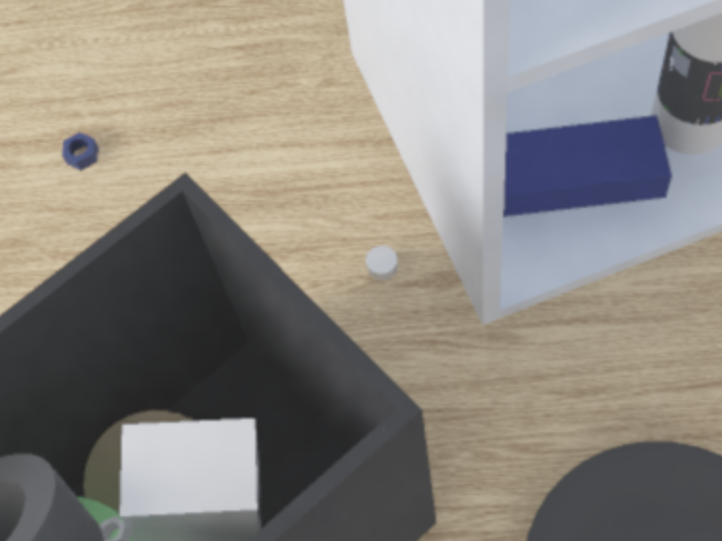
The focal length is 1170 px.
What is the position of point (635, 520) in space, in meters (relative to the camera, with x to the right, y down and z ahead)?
(0.181, 0.166, 0.778)

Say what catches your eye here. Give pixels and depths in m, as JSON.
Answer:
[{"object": "cap", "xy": [381, 263], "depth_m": 0.873}, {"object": "block", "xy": [585, 166], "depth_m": 0.854}]

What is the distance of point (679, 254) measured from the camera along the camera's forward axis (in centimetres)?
86.7

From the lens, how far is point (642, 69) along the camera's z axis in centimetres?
92.9

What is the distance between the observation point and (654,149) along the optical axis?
2.805ft

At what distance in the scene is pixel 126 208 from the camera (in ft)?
3.050

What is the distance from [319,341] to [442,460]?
207 millimetres

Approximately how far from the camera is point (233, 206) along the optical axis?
0.921 meters

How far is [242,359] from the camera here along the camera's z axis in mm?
856

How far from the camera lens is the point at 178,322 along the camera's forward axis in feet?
2.522

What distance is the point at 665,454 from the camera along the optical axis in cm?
78.6

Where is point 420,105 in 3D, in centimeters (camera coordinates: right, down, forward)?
(3.9, -10.9, 77.6)
